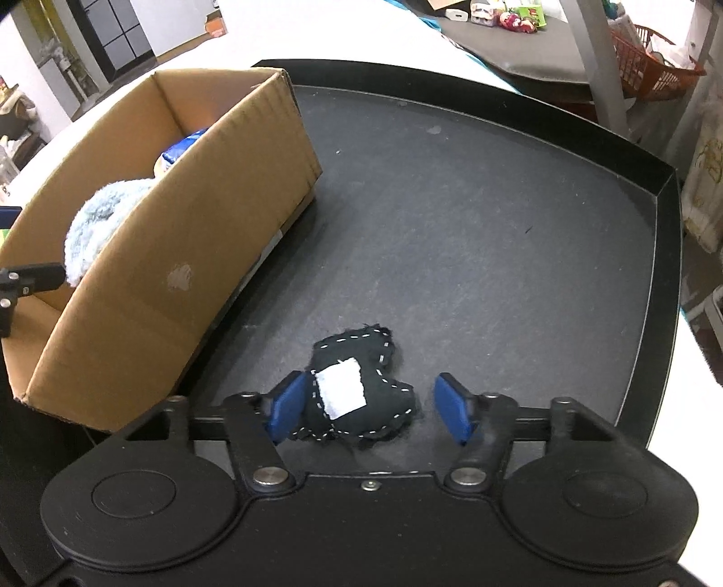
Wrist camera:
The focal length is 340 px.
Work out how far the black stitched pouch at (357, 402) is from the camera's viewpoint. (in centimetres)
Approx. 12.8 cm
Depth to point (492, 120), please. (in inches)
Approx. 9.0 in
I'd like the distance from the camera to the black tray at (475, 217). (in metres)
Approx. 0.196 m
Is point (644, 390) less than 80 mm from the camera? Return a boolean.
False
